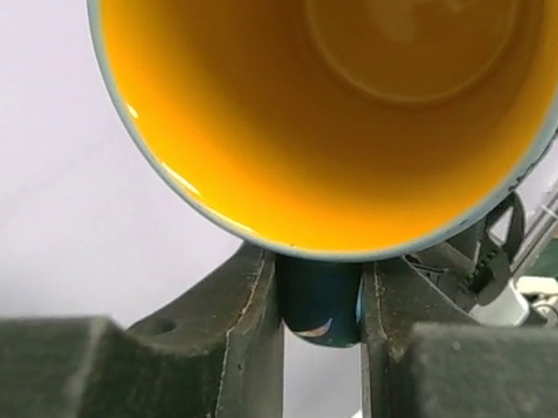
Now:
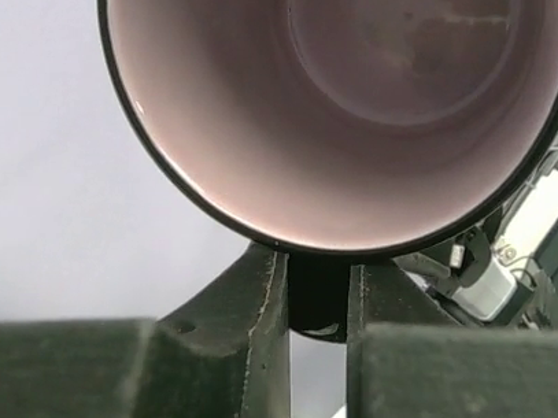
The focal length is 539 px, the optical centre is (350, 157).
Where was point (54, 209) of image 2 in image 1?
[95, 208]
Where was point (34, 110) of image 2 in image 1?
[86, 115]
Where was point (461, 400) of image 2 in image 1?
on the gripper
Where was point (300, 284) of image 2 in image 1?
on the gripper
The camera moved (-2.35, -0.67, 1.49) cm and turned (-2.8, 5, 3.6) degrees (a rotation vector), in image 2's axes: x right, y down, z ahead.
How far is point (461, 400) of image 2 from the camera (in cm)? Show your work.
In image 1: it moves with the camera, so can't triangulate
Depth ≈ 3.1 cm
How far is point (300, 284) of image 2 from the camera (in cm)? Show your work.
In image 1: it moves with the camera, so can't triangulate
Depth ≈ 9.3 cm
